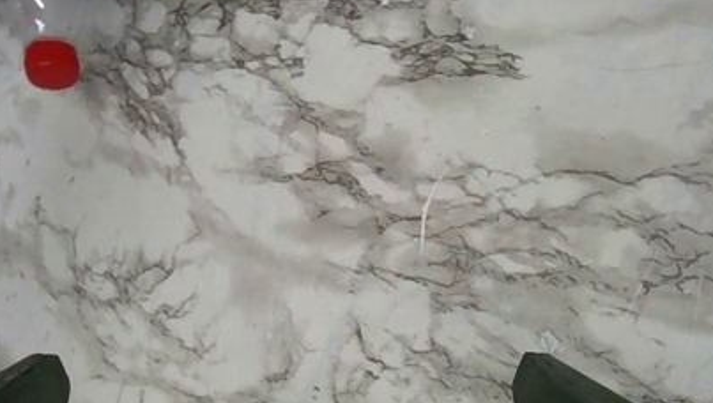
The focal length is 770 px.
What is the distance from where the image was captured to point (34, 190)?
20.53 inches

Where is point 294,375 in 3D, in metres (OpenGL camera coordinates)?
(-0.031, -0.086, -0.369)

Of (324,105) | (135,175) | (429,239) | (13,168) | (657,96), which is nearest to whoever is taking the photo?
(657,96)

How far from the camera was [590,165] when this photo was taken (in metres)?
0.318

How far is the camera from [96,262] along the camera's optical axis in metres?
0.468

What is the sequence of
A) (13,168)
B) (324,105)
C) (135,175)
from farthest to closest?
(13,168) > (135,175) > (324,105)

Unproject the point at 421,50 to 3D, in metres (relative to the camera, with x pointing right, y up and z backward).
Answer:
(0.031, 0.071, -0.375)

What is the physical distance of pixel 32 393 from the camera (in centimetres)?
12.8

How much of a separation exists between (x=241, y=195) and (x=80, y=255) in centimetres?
13.5

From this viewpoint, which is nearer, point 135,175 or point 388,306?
point 388,306

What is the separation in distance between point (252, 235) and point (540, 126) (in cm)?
16.0

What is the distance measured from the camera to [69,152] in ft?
1.669

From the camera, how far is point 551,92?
335 millimetres

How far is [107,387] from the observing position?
438 mm

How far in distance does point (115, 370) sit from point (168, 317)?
51 millimetres

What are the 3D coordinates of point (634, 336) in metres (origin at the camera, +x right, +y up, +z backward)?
(0.105, -0.052, -0.291)

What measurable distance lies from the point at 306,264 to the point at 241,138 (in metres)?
0.088

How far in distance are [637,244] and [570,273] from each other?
0.028 meters

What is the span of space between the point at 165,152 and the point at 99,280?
3.49 inches

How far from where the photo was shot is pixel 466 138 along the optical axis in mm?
351

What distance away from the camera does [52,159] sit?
51.7 centimetres

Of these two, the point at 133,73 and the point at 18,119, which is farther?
the point at 18,119

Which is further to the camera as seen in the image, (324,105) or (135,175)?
(135,175)
